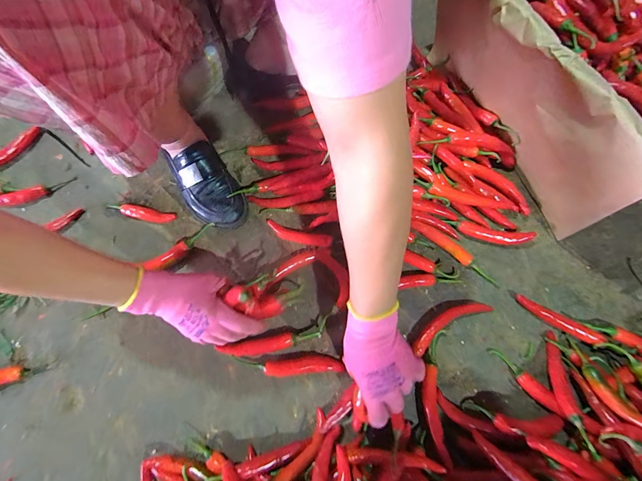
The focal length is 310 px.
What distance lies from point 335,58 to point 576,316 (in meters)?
0.550

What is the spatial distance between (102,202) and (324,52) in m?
0.547

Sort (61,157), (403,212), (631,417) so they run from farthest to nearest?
(61,157) → (631,417) → (403,212)

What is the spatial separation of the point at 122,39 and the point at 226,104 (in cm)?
42.9

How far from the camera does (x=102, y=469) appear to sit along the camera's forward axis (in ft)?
1.481

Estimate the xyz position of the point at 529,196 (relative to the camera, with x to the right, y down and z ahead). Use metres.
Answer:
(0.380, -0.081, 0.564)

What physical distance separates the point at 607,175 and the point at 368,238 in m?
0.354

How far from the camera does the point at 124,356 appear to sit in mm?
492

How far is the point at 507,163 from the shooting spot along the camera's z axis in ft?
1.875

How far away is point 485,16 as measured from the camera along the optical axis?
0.463 metres

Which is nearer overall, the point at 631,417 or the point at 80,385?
the point at 631,417

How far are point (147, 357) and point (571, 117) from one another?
0.701 metres

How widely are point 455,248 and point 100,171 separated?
25.51 inches

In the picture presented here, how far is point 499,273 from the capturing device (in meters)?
0.516

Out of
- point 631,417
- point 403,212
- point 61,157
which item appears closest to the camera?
point 403,212

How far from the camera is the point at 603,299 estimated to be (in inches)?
19.90

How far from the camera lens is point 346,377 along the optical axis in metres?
0.470

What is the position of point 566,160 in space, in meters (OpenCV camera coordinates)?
(0.359, -0.117, 0.451)

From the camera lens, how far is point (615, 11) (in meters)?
0.406

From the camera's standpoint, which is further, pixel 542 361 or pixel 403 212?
pixel 542 361

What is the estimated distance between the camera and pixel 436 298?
1.668 ft

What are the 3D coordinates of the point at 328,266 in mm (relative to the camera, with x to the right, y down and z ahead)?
(13, 43, 511)
